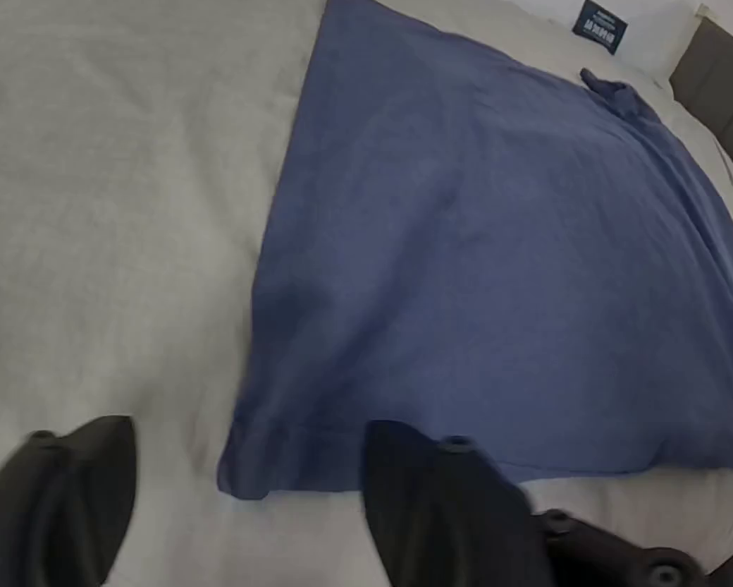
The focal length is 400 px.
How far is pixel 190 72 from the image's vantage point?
24.4cm

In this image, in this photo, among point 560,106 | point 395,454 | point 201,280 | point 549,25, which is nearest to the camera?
point 395,454

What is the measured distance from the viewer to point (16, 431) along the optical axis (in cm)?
10.9

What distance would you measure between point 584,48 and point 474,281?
3.102ft

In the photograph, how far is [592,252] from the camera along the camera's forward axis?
288mm

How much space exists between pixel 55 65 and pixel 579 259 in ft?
1.401

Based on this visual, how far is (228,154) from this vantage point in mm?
213

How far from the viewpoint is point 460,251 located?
0.236m

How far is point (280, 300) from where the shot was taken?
178mm

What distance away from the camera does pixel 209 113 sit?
22.7 centimetres

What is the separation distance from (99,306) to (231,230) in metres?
0.075

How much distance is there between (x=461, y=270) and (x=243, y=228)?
0.404 ft

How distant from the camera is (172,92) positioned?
227mm

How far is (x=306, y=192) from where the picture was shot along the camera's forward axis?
0.216 m

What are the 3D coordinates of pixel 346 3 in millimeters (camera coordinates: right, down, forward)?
(-4, -329, 384)

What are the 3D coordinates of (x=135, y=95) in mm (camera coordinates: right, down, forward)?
(-150, -134, 215)

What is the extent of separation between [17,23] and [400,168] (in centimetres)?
39.4

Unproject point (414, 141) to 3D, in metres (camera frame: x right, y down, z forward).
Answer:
(0.038, -0.107, 0.277)

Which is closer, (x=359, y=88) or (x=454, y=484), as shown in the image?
(x=454, y=484)

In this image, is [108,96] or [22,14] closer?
[108,96]

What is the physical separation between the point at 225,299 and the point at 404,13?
47.5 centimetres

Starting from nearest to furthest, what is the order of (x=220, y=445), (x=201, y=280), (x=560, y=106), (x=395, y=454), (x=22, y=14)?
1. (x=395, y=454)
2. (x=220, y=445)
3. (x=201, y=280)
4. (x=22, y=14)
5. (x=560, y=106)

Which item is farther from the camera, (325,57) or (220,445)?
(325,57)
